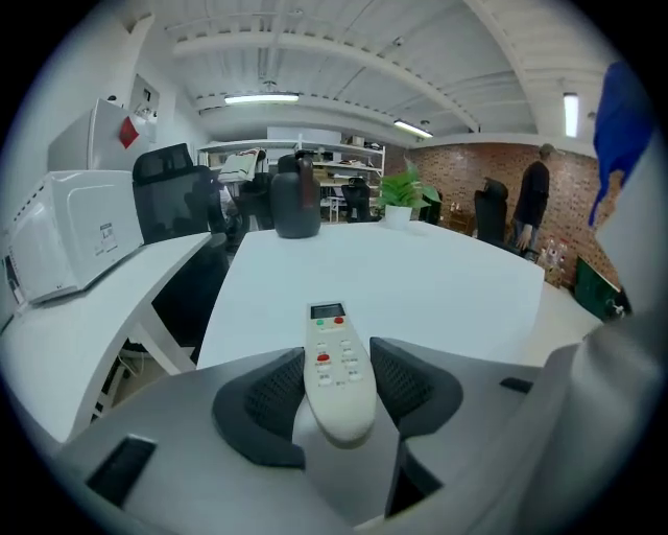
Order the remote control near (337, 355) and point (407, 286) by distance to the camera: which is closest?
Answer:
the remote control near (337, 355)
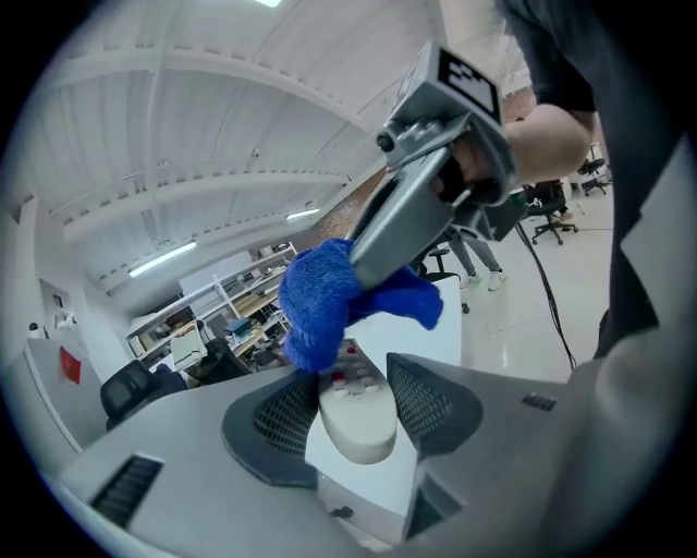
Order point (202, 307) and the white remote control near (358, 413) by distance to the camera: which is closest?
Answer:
the white remote control near (358, 413)
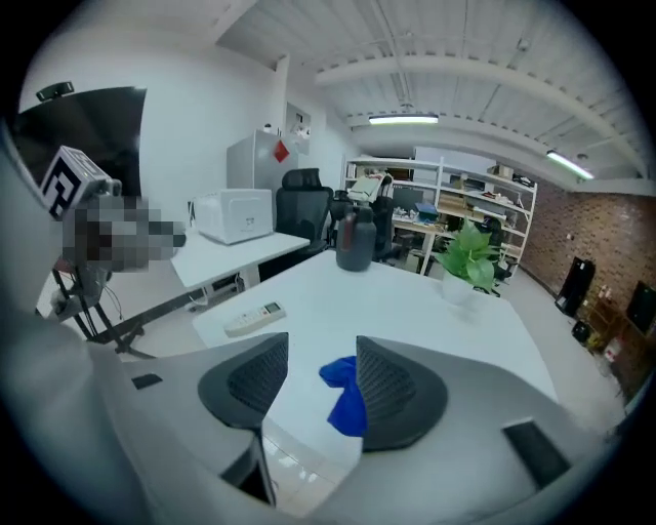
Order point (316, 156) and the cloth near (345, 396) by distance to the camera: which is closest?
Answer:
the cloth near (345, 396)
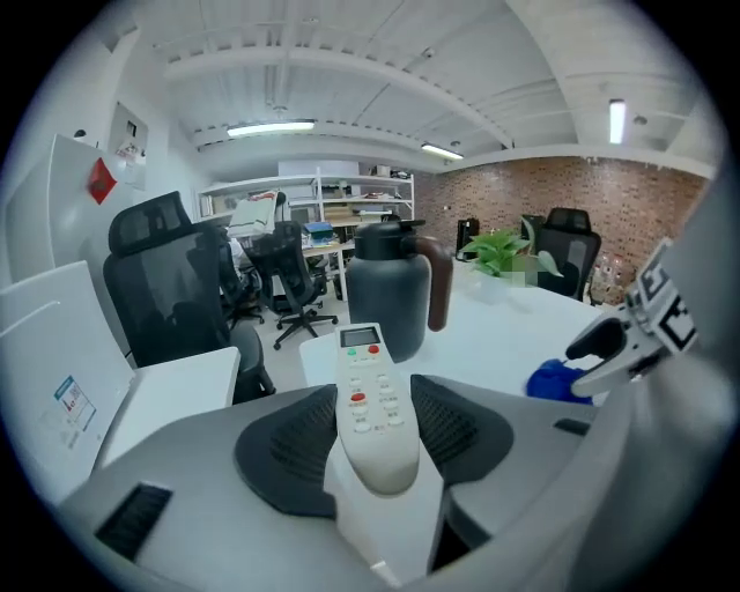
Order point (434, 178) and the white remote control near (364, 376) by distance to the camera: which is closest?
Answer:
the white remote control near (364, 376)
